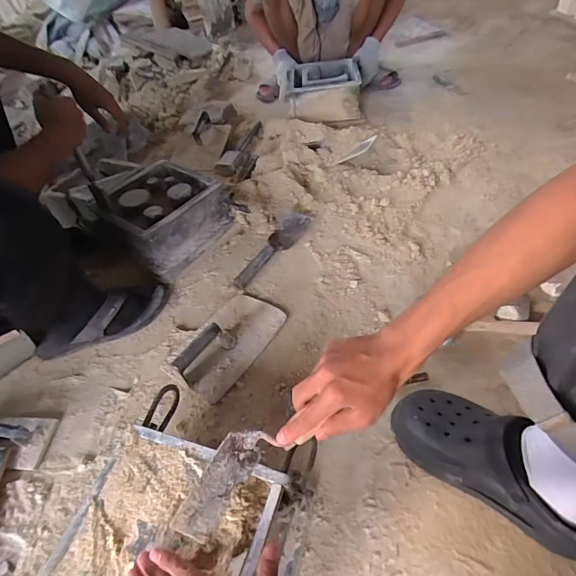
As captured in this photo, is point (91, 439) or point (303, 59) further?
point (303, 59)

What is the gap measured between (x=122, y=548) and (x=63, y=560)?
0.066m

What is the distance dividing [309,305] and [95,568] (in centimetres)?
53.2

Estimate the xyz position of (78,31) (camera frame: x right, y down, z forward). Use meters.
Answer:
(-1.075, -1.316, 2.019)

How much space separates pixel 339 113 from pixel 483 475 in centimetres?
114.3

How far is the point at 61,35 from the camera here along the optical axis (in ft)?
6.752

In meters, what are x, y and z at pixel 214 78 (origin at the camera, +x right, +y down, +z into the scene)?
(-0.296, -0.840, 1.578)

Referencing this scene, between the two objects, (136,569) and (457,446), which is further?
(457,446)

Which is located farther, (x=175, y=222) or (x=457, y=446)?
(x=175, y=222)

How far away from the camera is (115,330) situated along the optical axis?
79.2 centimetres

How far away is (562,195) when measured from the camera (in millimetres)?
324

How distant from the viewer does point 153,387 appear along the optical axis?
716 mm

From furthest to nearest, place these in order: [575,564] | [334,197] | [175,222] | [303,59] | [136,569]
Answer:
[303,59] → [334,197] → [175,222] → [575,564] → [136,569]

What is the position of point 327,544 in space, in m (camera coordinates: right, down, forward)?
(0.053, 0.341, 0.522)

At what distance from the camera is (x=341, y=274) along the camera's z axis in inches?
34.01

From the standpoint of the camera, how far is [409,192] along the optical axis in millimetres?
1017

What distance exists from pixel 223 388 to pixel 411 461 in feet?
1.076

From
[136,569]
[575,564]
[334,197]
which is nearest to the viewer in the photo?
[136,569]

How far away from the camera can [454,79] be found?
1.519m

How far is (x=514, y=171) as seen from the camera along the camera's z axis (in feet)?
3.422

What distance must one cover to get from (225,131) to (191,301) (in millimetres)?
682

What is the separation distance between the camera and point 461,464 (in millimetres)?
509

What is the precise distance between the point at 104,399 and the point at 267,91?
122.9cm
